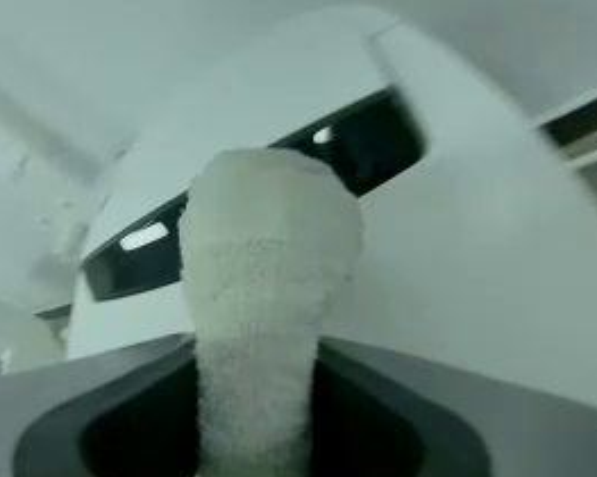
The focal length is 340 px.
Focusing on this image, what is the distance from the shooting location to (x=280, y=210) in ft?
0.31

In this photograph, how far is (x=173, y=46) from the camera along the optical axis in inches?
15.06

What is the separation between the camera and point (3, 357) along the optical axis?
2.303 feet

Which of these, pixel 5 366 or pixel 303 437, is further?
pixel 5 366

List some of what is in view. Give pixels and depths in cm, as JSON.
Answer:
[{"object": "lid", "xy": [432, 207], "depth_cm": 15.1}, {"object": "cloth", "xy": [257, 369], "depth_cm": 8.9}]

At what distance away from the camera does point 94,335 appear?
0.27 meters

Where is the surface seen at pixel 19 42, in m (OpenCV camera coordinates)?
(-0.401, -0.270, 0.345)

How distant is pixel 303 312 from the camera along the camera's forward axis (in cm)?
9.3

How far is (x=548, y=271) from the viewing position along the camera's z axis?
0.395 feet

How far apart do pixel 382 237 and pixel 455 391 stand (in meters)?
0.09

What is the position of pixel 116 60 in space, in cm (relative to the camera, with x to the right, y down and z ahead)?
(-25.0, -24.2, 39.2)

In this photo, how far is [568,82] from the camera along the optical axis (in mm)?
436

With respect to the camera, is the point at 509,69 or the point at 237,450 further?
the point at 509,69

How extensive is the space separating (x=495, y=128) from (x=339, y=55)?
11.0cm

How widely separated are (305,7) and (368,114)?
0.28 m

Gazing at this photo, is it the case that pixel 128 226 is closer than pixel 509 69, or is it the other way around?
pixel 128 226

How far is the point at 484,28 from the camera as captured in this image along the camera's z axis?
14.52 inches
